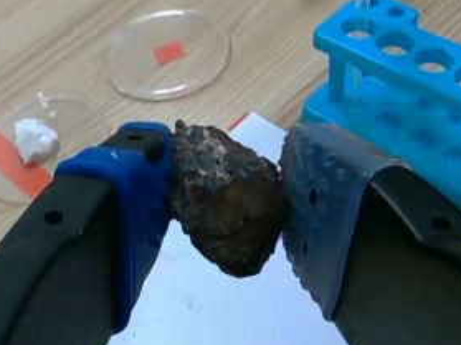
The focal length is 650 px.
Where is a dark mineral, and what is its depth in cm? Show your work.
Location: (227, 195)
Edge pixels: (171, 168), (278, 237)
Size in the image = sqrt((278 - 171)^2 + (237 - 168)^2) = 127 px
Real size: about 2.6 cm
Distance from the camera = focal length * real size / size in the image = 650 * 2.6 / 127 = 13.3 cm
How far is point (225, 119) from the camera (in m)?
0.420
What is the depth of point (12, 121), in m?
0.454
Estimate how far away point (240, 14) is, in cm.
48.7
